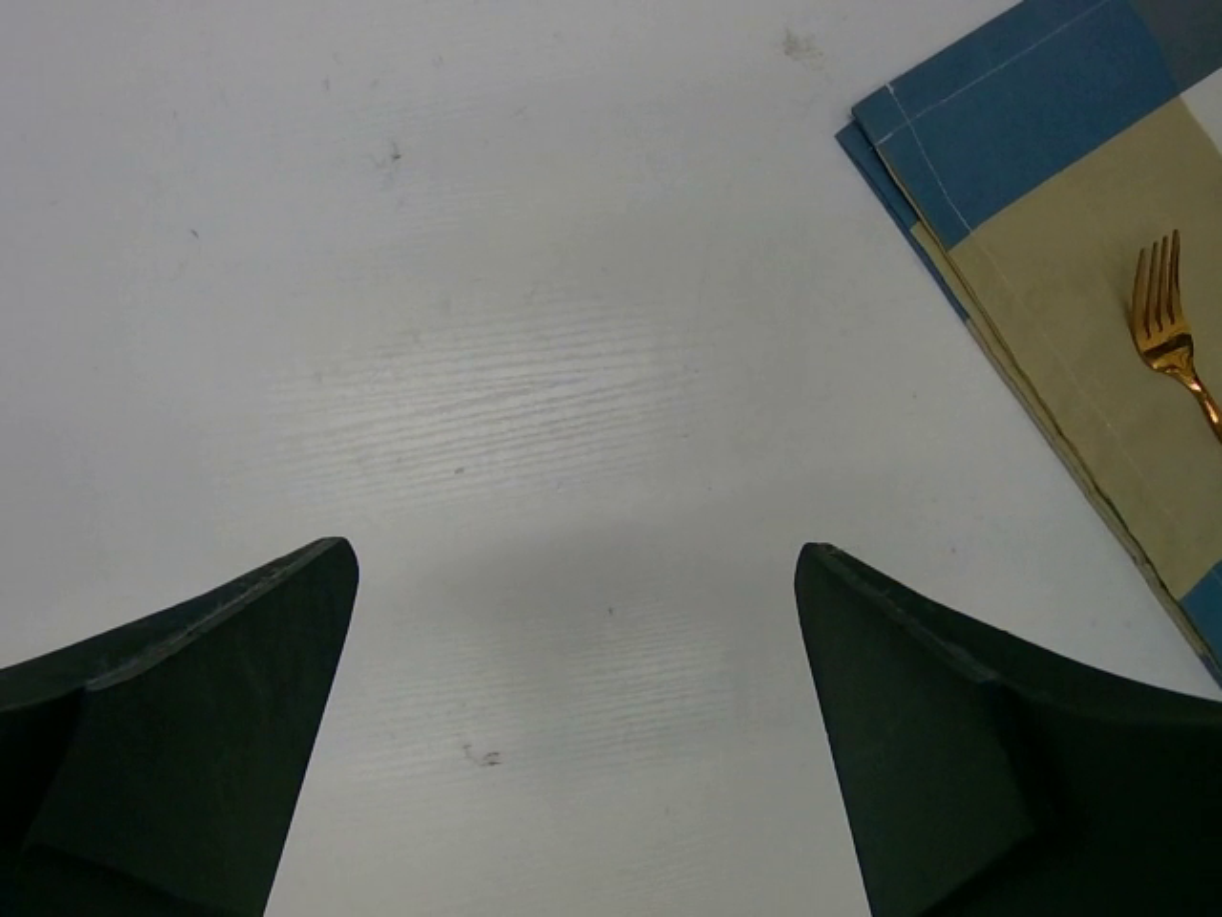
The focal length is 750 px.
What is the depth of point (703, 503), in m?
0.34
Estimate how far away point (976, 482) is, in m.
0.34
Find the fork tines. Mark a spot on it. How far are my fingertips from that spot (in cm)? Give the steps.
Where the fingertips would meet: pixel (576, 555), depth ≈ 14.9 cm
Fork tines: pixel (1167, 335), depth ≈ 34.4 cm
Forward = object depth − fingertip depth = 34.4 − 14.9 = 19.5 cm
Right of the fingertips ≈ 26.9 cm
Down from the fingertips ≈ -8.0 cm
Total distance = √(forward² + right² + down²) = √(19.5² + 26.9² + (-8.0)²) = 34.2 cm
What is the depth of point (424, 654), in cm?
33.0
